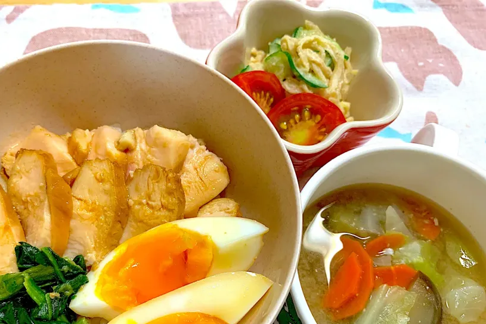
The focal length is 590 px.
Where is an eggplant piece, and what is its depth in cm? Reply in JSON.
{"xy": [423, 313], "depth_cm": 19.6}
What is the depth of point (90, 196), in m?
0.19
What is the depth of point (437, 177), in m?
0.21
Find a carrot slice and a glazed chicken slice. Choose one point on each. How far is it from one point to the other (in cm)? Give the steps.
Carrot slice: pixel (362, 282), depth ≈ 19.6 cm
Glazed chicken slice: pixel (98, 209), depth ≈ 19.0 cm
Offset in the image plane ≈ 9.1 cm
Depth offset = 19.6 - 19.0 = 0.6 cm
Straight-line distance = √(offset in the image plane² + depth offset²) = √(9.1² + 0.6²) = 9.1 cm
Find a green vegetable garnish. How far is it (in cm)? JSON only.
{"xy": [31, 315], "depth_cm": 17.4}
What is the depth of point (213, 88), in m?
0.20
